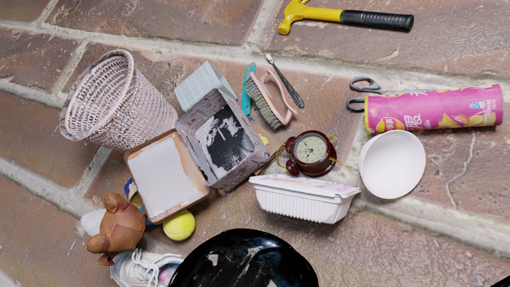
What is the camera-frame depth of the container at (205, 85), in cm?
86.2
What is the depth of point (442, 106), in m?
0.605
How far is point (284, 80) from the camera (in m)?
0.823
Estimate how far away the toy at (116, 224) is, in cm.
74.8
